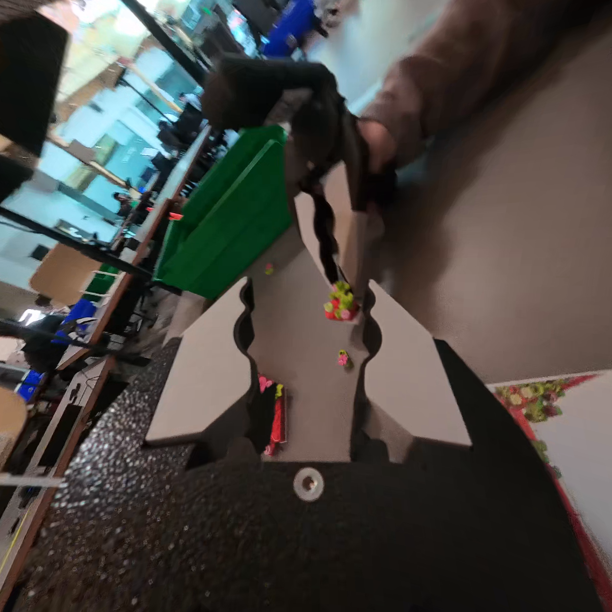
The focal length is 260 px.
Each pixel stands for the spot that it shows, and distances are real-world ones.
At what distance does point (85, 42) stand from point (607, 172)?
7.241 meters

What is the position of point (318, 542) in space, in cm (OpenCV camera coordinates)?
(0.2, 3.9, 4.3)

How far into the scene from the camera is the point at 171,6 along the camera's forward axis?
4491 mm

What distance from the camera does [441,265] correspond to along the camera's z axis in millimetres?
206

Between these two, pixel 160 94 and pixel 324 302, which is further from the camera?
pixel 160 94

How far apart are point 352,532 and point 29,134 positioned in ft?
2.282

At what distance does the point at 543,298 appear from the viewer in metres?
0.153

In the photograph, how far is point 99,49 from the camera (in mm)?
4465

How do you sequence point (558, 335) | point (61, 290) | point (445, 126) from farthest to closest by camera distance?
1. point (61, 290)
2. point (445, 126)
3. point (558, 335)

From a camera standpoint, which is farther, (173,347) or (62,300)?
(62,300)

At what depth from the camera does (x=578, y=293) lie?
14.4 cm

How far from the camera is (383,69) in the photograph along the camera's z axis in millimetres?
493

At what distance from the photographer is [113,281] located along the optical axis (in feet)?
5.540

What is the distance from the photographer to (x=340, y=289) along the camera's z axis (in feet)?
0.708

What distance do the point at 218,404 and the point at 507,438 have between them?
7.2 cm

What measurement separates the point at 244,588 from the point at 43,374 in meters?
3.987

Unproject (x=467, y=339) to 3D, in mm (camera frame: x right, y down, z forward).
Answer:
(107, 22, 170)

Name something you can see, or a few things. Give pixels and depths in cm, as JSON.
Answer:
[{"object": "booklet page", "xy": [576, 427], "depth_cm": 12.2}]
